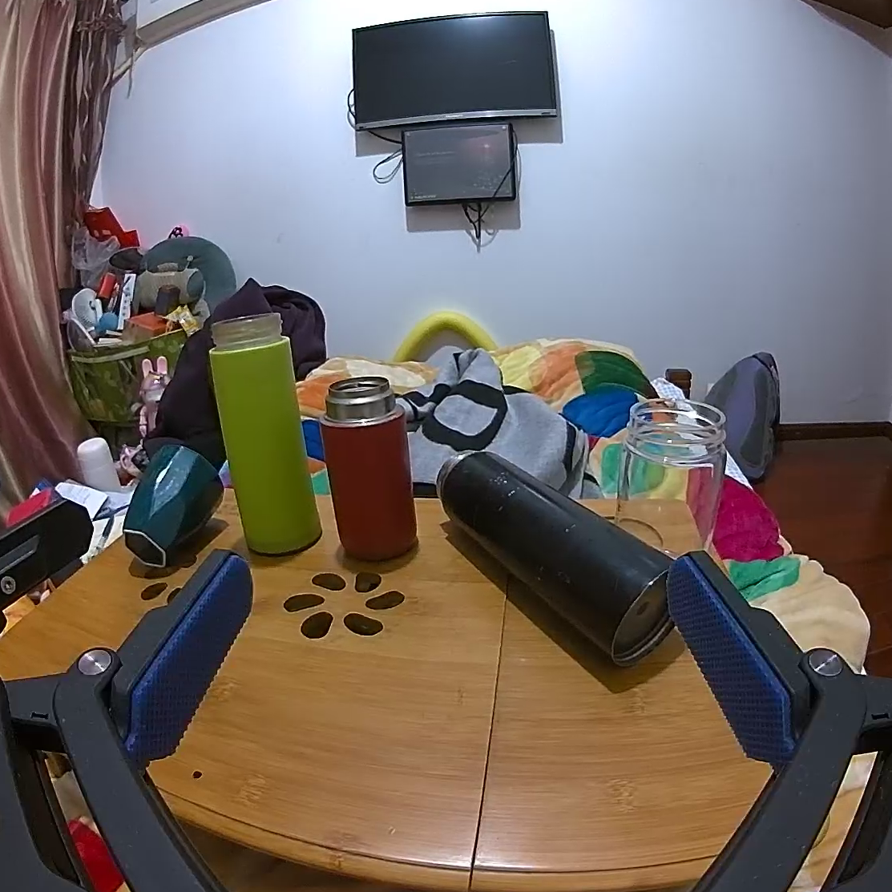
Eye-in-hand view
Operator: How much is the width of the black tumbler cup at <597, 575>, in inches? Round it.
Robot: 2 inches
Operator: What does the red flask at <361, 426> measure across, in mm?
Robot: 58 millimetres
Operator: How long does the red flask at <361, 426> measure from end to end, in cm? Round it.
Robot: 13 centimetres
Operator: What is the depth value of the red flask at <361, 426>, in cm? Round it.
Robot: 32 centimetres
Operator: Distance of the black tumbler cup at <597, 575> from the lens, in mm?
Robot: 242 millimetres
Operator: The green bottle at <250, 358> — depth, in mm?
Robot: 320 millimetres
